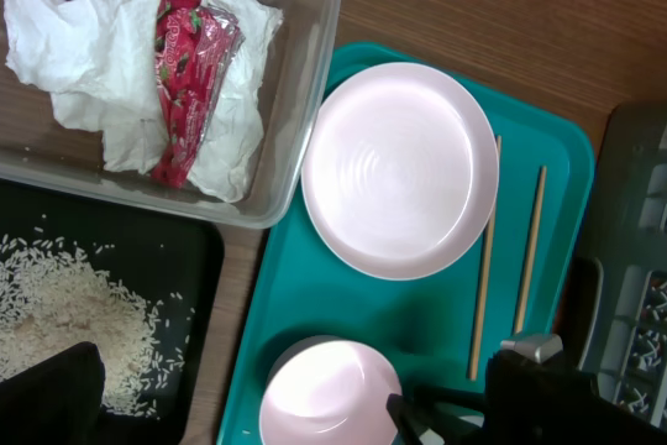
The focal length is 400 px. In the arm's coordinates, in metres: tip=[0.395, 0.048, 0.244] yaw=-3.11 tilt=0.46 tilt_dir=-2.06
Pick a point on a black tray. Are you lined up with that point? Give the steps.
Black tray: at (0, 205)
Where the gripper would land: (223, 246)
Offset right in the picture ≈ -0.163 m
Offset up in the picture ≈ 0.033 m
Picture right, in the arm's axes = (cos(yaw), sin(yaw)) = (cos(-3.11), sin(-3.11)) = (-1.000, -0.032)
Picture up, in the arm's axes = (-sin(yaw), cos(yaw)) = (0.032, -1.000)
Move = offset right × picture right + offset up × picture up = -0.163 × (-1.000, -0.032) + 0.033 × (0.032, -1.000) = (0.164, -0.028) m
Goal = tip + move = (0.395, 0.048) + (0.164, -0.028) = (0.559, 0.020) m
Length of the move = √(0.164² + (-0.028)²) = 0.166 m
Lined up (within 0.02 m)? 0.166 ≥ 0.02, so no
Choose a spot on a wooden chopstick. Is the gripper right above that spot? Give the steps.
Wooden chopstick: at (544, 168)
Where the gripper would land: (223, 246)
Offset right in the picture ≈ 0.316 m
Offset up in the picture ≈ 0.072 m
Picture right, in the arm's axes = (cos(yaw), sin(yaw)) = (cos(-3.11), sin(-3.11)) = (-1.000, -0.032)
Picture up, in the arm's axes = (-sin(yaw), cos(yaw)) = (0.032, -1.000)
Move = offset right × picture right + offset up × picture up = 0.316 × (-1.000, -0.032) + 0.072 × (0.032, -1.000) = (-0.314, -0.082) m
Goal = tip + move = (0.395, 0.048) + (-0.314, -0.082) = (0.081, -0.034) m
Length of the move = √((-0.314)² + (-0.082)²) = 0.325 m
Lined up (within 0.02 m)? 0.325 ≥ 0.02, so no
